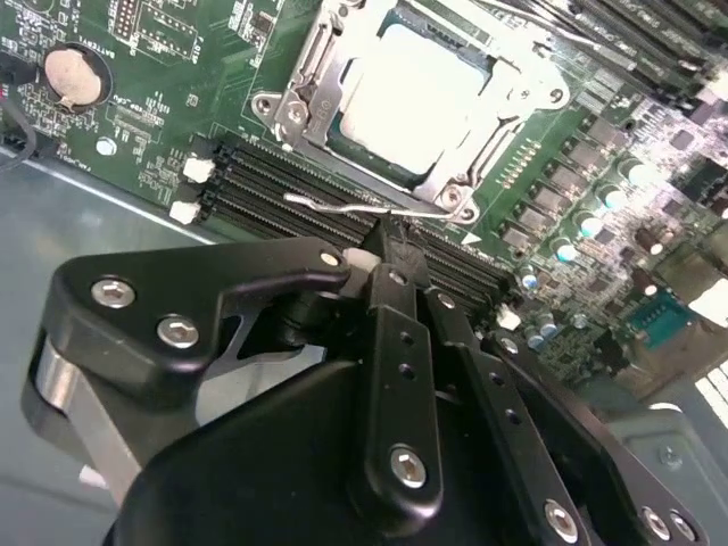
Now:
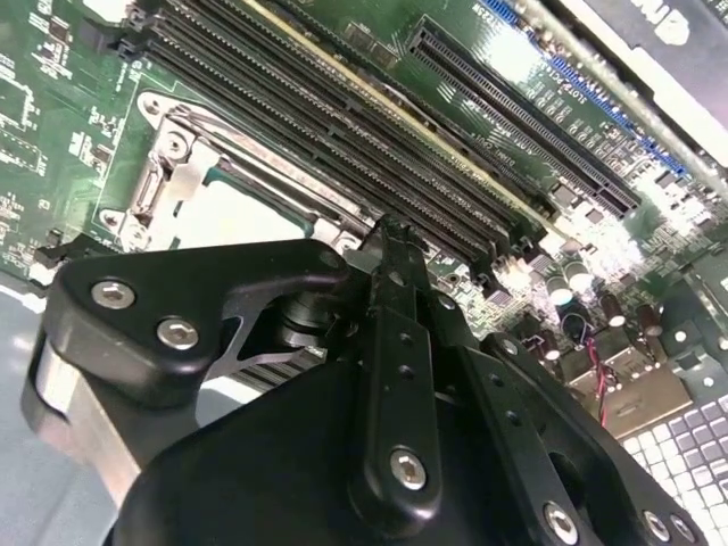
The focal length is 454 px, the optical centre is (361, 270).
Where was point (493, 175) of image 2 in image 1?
out of view
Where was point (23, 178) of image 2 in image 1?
[174, 69]
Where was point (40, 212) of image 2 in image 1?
[187, 110]
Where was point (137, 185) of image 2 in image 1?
[302, 49]
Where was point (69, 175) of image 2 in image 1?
[224, 57]
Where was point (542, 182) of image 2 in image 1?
out of view
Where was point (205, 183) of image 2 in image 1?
[380, 32]
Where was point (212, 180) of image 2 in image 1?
[389, 25]
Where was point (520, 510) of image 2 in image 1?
on the gripper
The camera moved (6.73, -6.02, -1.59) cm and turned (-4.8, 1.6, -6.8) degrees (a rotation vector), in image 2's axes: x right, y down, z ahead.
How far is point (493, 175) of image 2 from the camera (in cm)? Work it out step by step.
Match in image 1: out of view, so can't triangulate
Depth by eye ≈ 15.1 cm
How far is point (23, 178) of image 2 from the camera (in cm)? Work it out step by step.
Match in image 1: (174, 69)
Lens distortion: small
With the camera's turn undone = (174, 69) rotated by (4.8, -1.6, 6.8) degrees = (179, -4)
Shift in y = -4 - 178 = -182 px
Pixels from centre = -4 - 270 = -274 px
Depth = (focal length × move down - pixels from centre × move ahead) / shift = (454 × (-6.02) - (-274) × (-1.59)) / (-182) = (-2733.08 - 435.66) / (-182) = -3168.74 / (-182) = 17.4 cm
